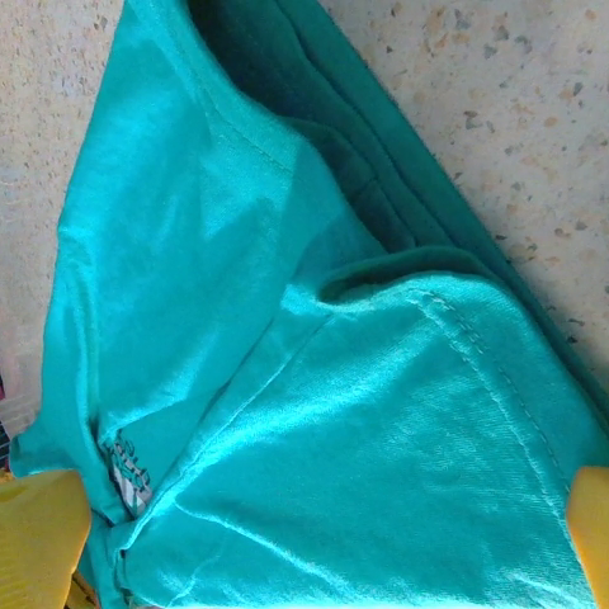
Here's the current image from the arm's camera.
Still short of the fabric at (x=315, y=402) after the jaws advance 40 mm straight ahead?

Yes.

How far is the fabric at (x=315, y=402) displaced sideways from the gripper fingers? [millimeters]

The TCP must translate sideways to align with the fabric at (x=315, y=402), by 3 mm to the left.

